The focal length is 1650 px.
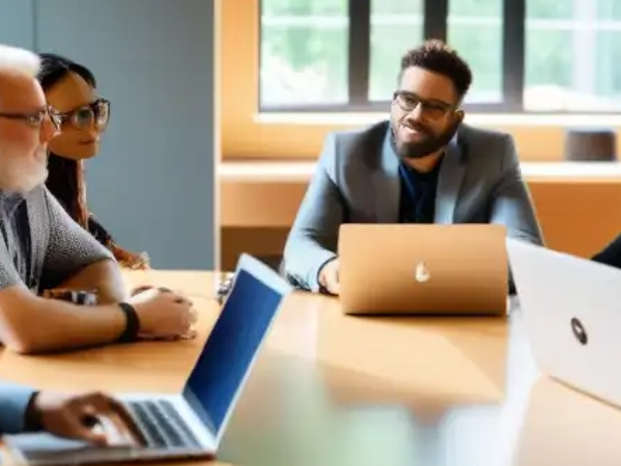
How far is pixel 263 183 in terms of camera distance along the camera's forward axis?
7.74m

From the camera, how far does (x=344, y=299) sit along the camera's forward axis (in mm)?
3555

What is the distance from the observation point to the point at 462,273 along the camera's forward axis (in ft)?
11.5

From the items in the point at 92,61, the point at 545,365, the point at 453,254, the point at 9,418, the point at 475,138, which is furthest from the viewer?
the point at 92,61

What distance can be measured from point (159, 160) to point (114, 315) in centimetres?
458

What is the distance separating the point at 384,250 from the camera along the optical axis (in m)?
3.51

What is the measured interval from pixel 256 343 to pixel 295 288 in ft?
5.83

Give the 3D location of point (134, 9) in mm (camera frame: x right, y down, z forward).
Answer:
(-810, -1032, 7645)

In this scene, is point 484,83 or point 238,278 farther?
point 484,83

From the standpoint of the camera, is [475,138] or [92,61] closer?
[475,138]

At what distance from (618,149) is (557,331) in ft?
19.7

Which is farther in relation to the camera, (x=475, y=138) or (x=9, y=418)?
(x=475, y=138)

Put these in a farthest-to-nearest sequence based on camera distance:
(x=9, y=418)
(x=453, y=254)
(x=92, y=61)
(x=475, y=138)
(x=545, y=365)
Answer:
(x=92, y=61), (x=475, y=138), (x=453, y=254), (x=545, y=365), (x=9, y=418)

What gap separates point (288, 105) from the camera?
8755mm

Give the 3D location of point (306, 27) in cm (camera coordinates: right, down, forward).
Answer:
(-2, -110, 878)

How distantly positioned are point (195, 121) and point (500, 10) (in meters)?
2.03

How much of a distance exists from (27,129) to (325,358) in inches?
27.5

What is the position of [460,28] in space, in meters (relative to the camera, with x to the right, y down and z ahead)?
(0.80, -1.10, 8.79)

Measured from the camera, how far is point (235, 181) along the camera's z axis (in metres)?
7.76

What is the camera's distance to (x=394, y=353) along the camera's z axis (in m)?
3.08

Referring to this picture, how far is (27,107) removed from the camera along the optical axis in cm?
309

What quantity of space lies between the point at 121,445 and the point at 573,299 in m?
0.75

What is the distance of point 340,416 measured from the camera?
251 cm
